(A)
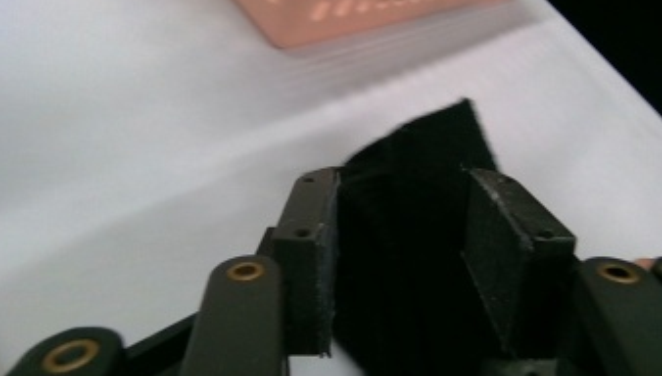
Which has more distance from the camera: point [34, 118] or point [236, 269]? Point [34, 118].
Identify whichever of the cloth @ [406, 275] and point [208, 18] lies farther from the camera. It would be point [208, 18].
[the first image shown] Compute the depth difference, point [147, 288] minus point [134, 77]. Close to -3.3 cm.
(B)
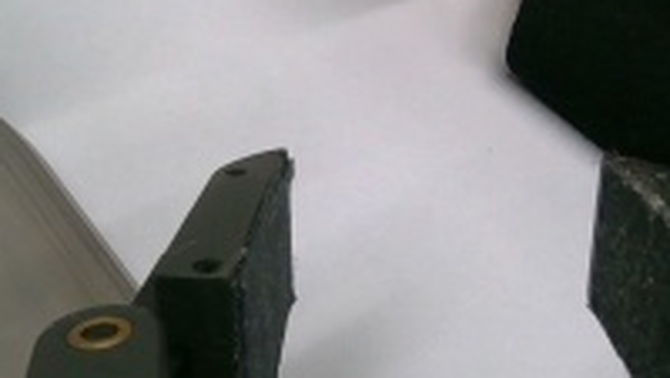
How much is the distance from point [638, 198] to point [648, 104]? That's roughly 11.0 cm.
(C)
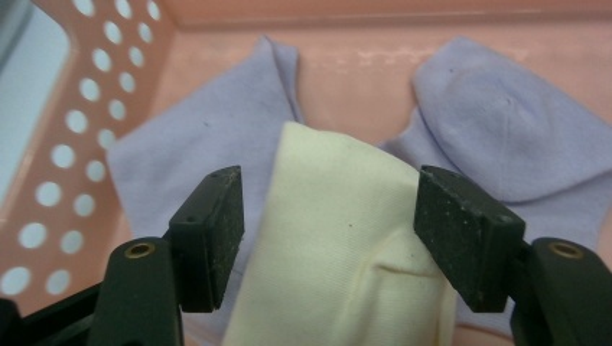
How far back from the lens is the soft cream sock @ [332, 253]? It's 10.0 cm away.
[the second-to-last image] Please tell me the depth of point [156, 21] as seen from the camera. About 18.3 cm from the camera.
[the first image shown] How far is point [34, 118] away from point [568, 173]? About 25.5 cm apart.
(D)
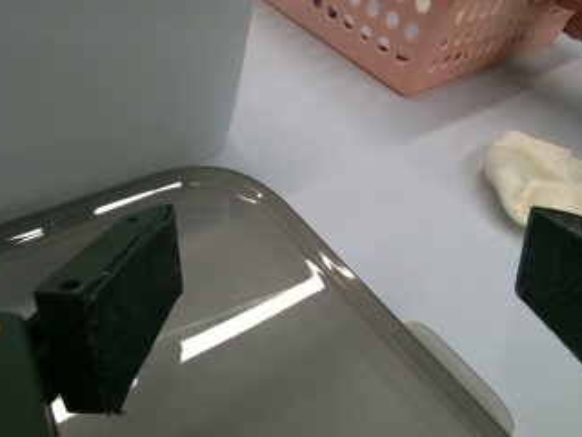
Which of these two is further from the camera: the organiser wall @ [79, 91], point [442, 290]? Point [442, 290] is deeper.
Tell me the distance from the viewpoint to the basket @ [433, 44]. Depth: 22.0 cm.
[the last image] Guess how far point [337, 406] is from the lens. It's about 11.6 cm away.
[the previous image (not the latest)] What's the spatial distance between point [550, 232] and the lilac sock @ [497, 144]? The distance is about 3.8 cm.
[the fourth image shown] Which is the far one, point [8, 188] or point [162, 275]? Looks like point [8, 188].
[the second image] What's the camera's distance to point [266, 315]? Looks like 8.8 cm.
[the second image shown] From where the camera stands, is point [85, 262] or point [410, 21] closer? Point [85, 262] is closer.
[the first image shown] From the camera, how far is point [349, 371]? About 12.7 cm.
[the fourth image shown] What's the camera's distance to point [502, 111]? I'd say 26.3 cm.
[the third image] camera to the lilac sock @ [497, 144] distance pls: Roughly 11.7 cm.
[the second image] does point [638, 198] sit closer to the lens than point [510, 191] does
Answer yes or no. yes
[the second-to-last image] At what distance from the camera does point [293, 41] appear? It's about 16.8 cm away.
